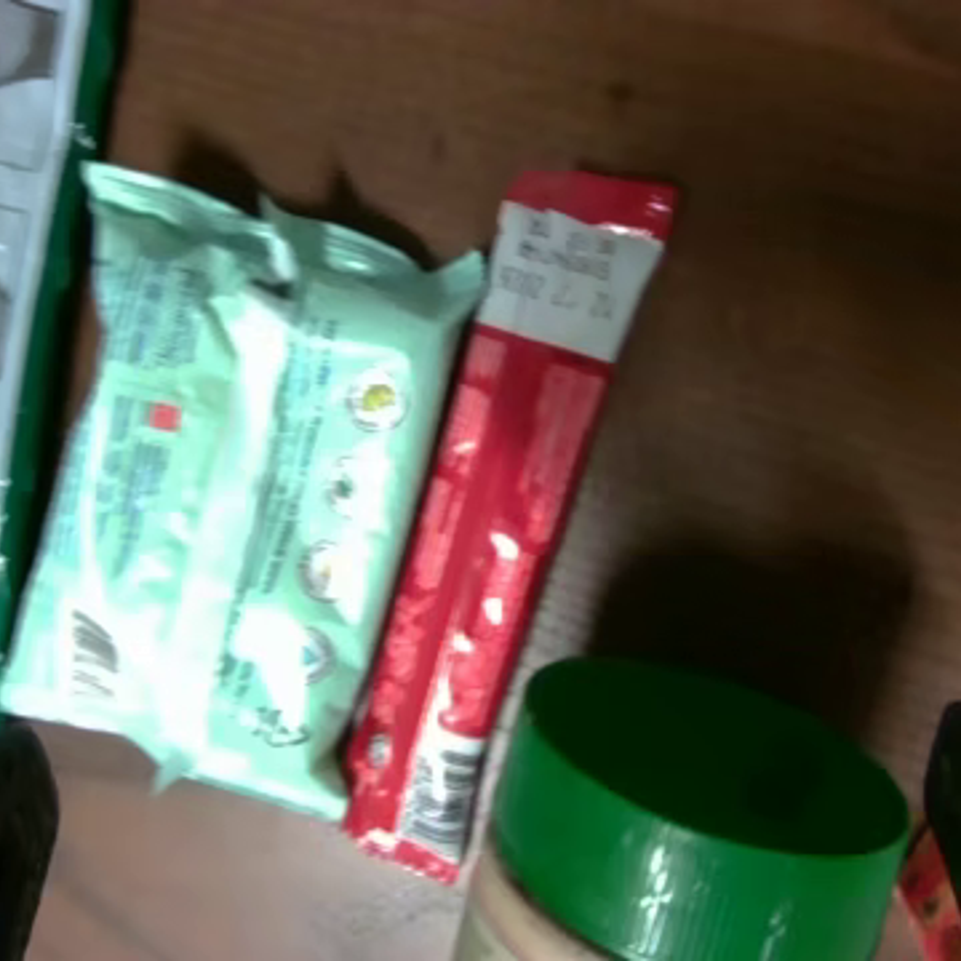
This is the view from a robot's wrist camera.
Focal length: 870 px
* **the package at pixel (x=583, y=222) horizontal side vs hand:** right
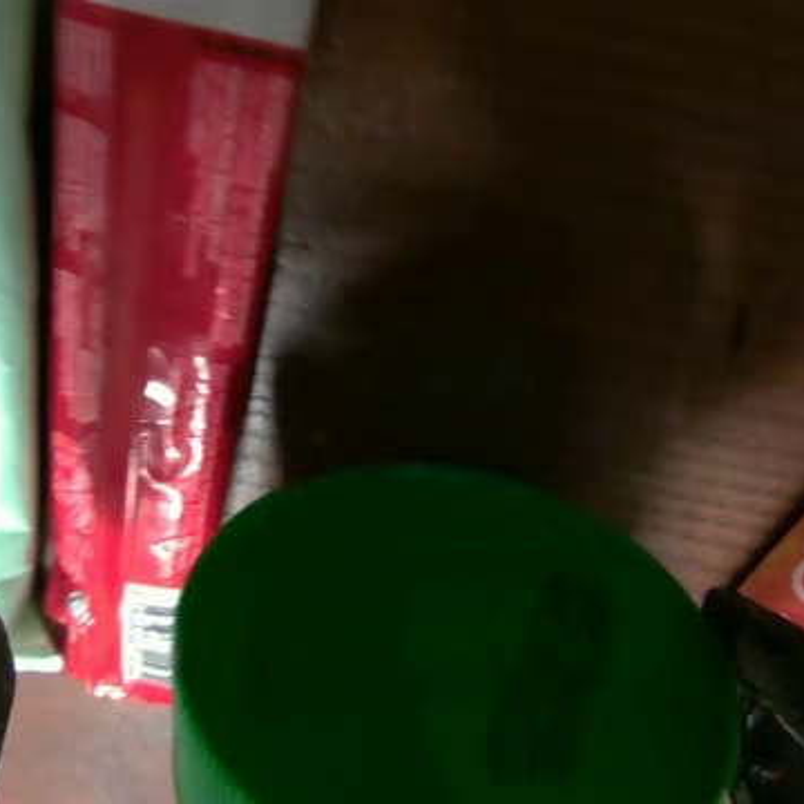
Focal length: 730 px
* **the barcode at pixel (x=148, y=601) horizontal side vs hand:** left
